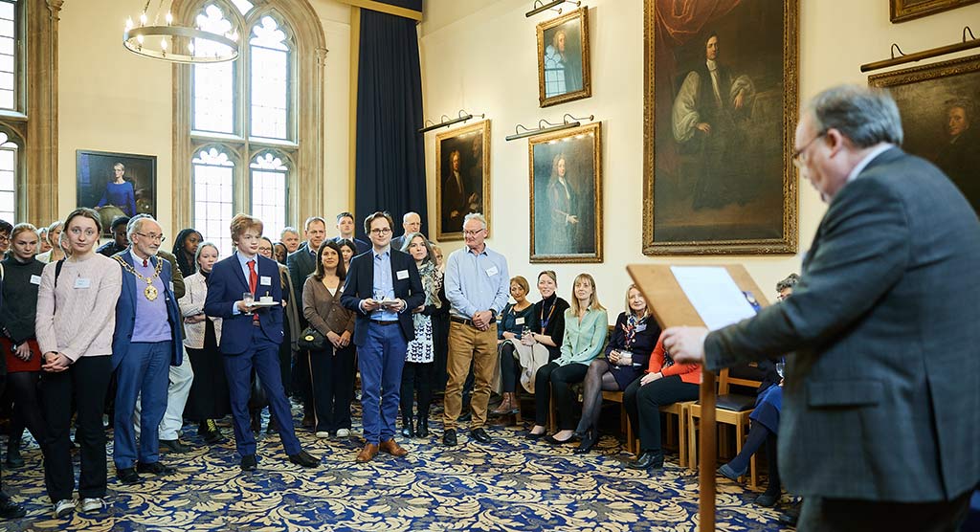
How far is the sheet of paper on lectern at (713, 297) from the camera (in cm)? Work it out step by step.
Edges: (670, 267), (756, 313)
Physical size ≈ 30.8 cm
Apparent size = √((756 − 670)² + (313 − 267)²) = 98 px
Focal length ≈ 740 px
Distance from the camera = focal length × physical size ÷ apparent size = 740 × 30.8 ÷ 98 = 232.6 cm
